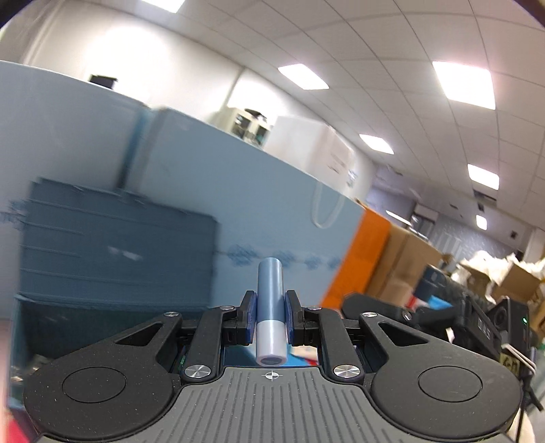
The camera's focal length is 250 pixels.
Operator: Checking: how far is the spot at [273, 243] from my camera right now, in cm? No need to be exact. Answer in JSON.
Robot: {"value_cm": 37}
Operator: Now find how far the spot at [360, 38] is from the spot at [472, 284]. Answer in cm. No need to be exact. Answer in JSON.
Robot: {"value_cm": 237}
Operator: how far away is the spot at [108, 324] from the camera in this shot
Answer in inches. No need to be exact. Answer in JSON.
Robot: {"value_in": 7}
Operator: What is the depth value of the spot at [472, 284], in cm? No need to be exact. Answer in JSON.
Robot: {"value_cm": 153}
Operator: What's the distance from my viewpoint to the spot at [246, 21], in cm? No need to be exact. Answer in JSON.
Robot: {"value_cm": 209}
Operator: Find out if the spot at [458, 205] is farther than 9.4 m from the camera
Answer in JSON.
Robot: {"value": false}
